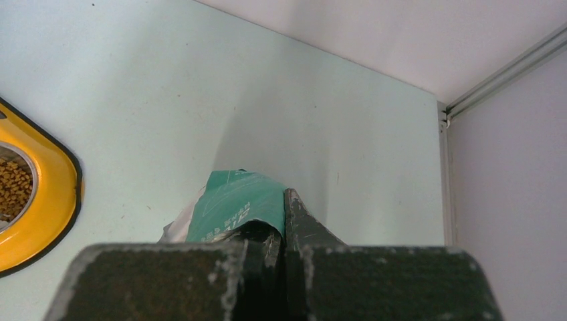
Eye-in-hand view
**Please tell me the depth of the spot at [483, 126] as seen from the camera. Give it in millimetres.**
Roughly 665 mm.

**Tell me if the spot at [55, 223] is nearer to the camera than 900 mm.**
Yep.

**Camera distance of the spot at [18, 229]? Give it in millimetres.**
Roughly 356 mm.

**Say the depth of the spot at [412, 177]. Give it in millimetres.**
Roughly 619 mm.

**Of the spot at [114, 197] and the spot at [309, 35], which lies nearer to the camera?**
The spot at [114, 197].

